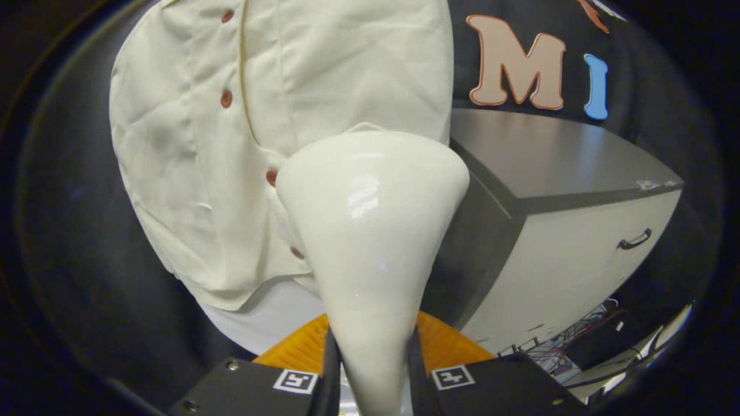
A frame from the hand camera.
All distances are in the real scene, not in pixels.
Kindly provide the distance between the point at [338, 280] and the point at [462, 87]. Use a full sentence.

Going straight from the point at [338, 280] to the point at [462, 87] covers 52.7 centimeters.

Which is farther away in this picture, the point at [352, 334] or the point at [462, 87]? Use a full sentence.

Out of the point at [352, 334] and the point at [462, 87], the one further from the camera is the point at [462, 87].

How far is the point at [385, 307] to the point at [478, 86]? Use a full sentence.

Measured in 3D, the distance from the point at [385, 307] to the point at [478, 86] is 54.9 centimeters.

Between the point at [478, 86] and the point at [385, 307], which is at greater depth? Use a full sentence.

Between the point at [385, 307] and the point at [478, 86], the one that lies farther from the camera is the point at [478, 86].

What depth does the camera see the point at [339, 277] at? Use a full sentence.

In this image, the depth of the point at [339, 277] is roughly 10.1 centimeters.

